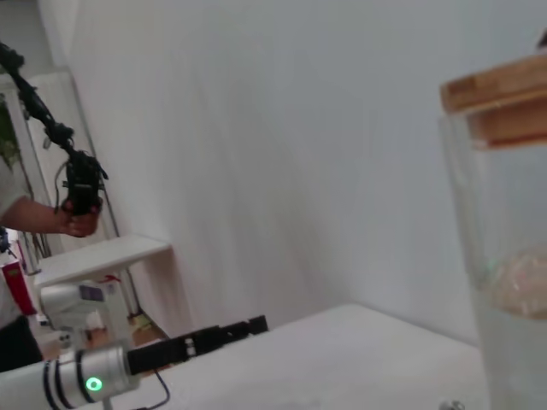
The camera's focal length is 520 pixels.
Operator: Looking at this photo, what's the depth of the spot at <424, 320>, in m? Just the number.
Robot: 0.796
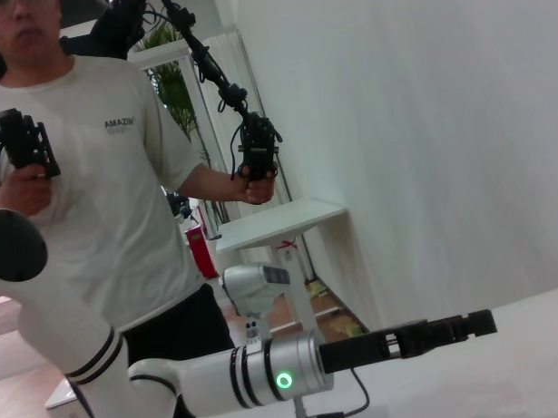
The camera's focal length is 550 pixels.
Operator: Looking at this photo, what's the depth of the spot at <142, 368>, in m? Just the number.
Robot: 0.507
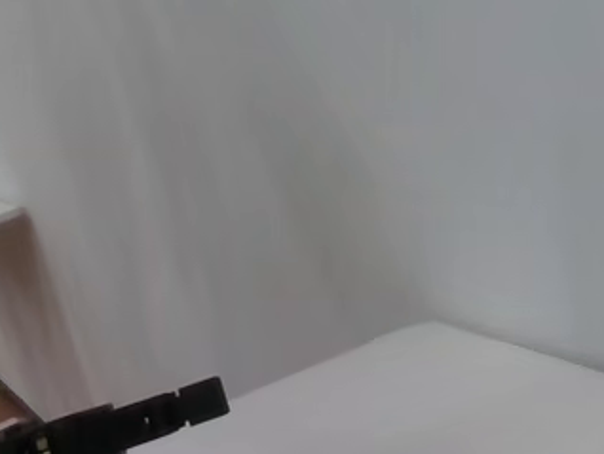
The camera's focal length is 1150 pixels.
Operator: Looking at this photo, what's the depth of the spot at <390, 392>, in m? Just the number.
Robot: 0.837
